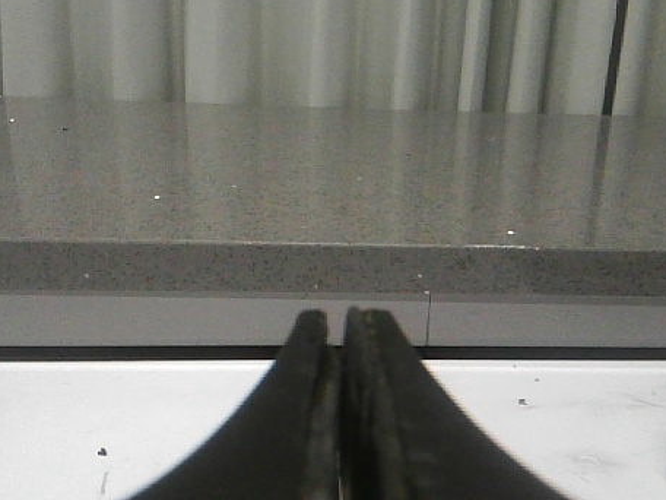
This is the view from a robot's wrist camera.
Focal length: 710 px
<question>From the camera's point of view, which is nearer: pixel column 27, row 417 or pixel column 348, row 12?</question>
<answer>Pixel column 27, row 417</answer>
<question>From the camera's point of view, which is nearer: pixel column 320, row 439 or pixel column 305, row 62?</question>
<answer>Pixel column 320, row 439</answer>
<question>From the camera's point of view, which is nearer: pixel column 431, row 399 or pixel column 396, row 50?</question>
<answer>Pixel column 431, row 399</answer>
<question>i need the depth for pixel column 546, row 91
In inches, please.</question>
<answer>46.1 in</answer>
